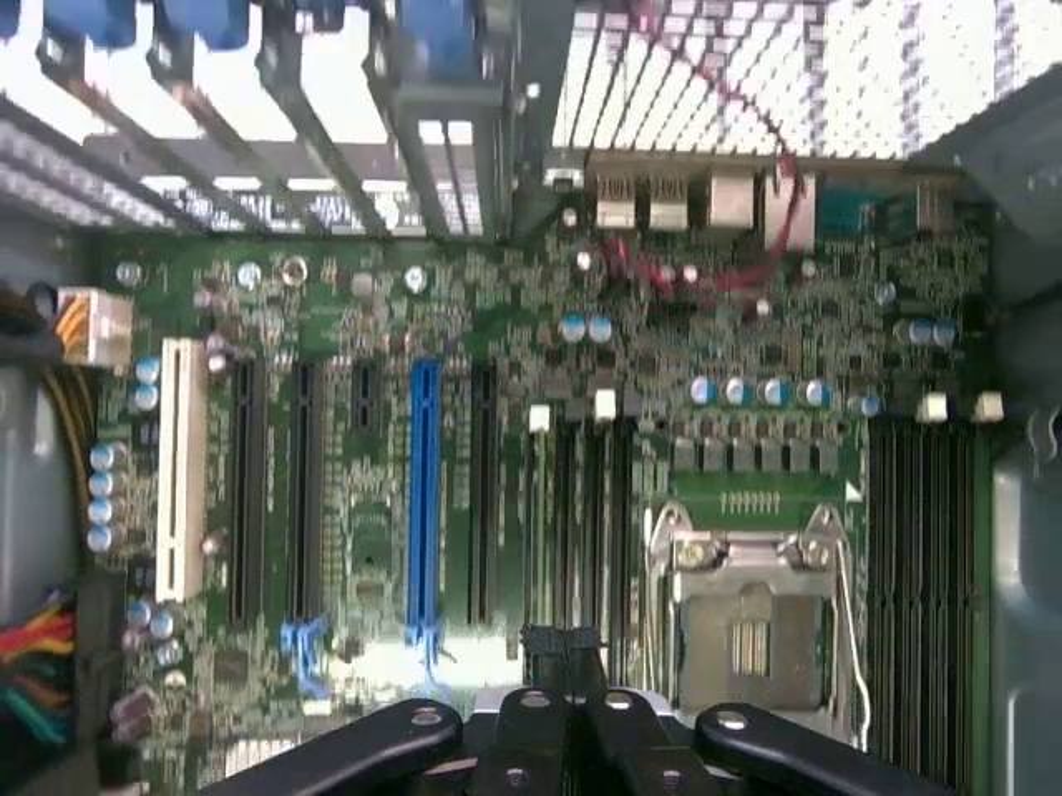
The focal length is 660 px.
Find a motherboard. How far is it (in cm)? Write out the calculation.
Pixel: (395, 455)
Edge pixels: (90, 516), (866, 462)
Apparent size = sqrt((866 - 90)**2 + (516 - 462)**2) = 778 px
True size ~ 27.2 cm
Distance from the camera = focal length * true size / apparent size = 660 * 27.2 / 778 = 23.1 cm
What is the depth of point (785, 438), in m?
0.24
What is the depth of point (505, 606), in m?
0.23
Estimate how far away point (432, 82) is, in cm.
12.4
